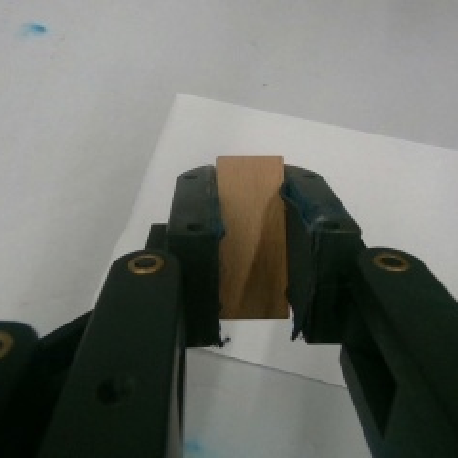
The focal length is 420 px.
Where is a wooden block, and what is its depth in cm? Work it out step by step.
Location: (249, 176)
Edge pixels: (250, 156), (255, 318)
Span in the image = sqrt((255 - 250)^2 + (318 - 156)^2) = 162 px
True span: about 4.0 cm
Depth = focal length * true span / span in the image = 420 * 4.0 / 162 = 10.4 cm
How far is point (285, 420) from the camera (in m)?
0.14
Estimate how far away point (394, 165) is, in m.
0.17
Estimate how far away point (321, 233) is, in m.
0.08
